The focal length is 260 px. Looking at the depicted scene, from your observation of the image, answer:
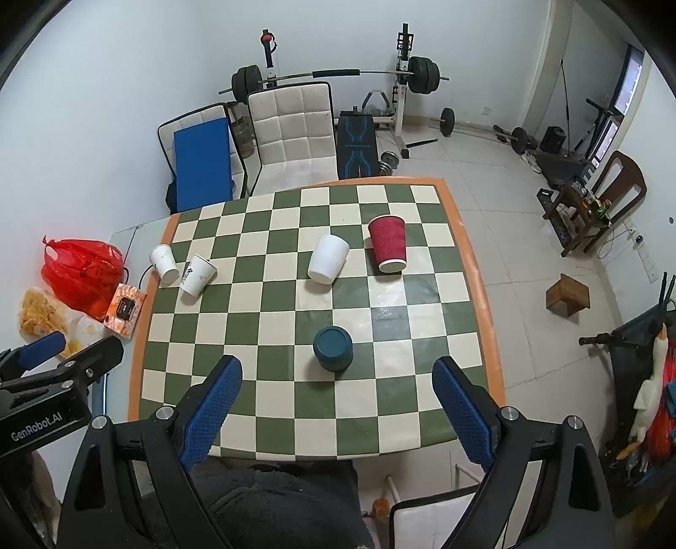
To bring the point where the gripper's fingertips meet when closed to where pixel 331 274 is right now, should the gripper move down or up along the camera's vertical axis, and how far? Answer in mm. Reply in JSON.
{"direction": "up", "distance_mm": 62}

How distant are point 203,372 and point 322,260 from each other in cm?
35.9

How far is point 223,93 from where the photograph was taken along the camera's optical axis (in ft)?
4.762

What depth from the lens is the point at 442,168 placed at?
5.956 feet

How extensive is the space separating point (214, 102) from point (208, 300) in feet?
6.145

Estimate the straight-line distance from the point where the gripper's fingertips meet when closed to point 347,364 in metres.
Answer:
0.357

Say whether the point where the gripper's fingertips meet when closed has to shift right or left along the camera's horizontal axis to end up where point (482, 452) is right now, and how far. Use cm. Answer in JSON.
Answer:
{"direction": "right", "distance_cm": 4.8}

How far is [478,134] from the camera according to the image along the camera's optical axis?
2.086 metres

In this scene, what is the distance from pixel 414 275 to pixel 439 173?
160.8 centimetres

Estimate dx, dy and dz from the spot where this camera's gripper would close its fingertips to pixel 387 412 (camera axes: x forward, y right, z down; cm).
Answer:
(32.2, 9.8, 20.4)

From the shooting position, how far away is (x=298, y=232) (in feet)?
2.127

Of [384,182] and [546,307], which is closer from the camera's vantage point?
[384,182]

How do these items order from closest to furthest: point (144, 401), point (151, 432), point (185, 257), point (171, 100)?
point (151, 432), point (144, 401), point (185, 257), point (171, 100)

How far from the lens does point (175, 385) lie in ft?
1.588

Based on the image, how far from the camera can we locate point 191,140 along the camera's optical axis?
962 mm

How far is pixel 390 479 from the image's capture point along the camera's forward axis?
0.890 metres

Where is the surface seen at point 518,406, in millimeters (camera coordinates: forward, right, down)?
(1020, 965, 628)

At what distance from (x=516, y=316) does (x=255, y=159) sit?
2.253 m

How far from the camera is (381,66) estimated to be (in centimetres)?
156.0

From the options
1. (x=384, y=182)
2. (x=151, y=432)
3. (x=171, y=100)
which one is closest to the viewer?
(x=151, y=432)

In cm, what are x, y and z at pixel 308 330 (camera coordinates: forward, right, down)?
(53.5, -5.7, 9.1)

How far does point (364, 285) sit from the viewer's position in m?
0.574

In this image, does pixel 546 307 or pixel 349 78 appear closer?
pixel 546 307

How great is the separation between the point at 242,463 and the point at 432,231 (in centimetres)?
122.7

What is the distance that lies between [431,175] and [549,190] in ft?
4.284

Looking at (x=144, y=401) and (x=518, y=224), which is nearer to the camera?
(x=144, y=401)

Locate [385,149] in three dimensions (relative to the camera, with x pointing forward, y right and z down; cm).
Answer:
(193.3, 41.0, -114.3)
